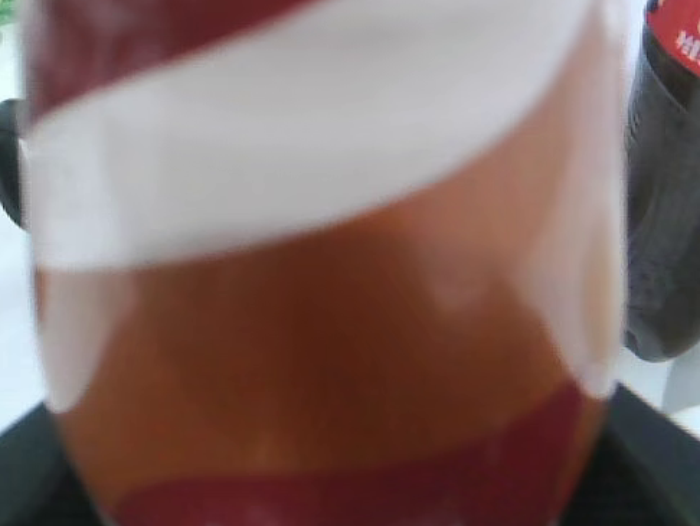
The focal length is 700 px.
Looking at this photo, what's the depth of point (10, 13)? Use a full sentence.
The z-distance from the camera to point (10, 13) is 35.5 cm.
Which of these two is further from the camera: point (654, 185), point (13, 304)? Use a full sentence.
Of the two, point (654, 185) and point (13, 304), the farther is point (13, 304).
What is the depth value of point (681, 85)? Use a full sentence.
Looking through the camera, point (681, 85) is about 16.9 cm away.
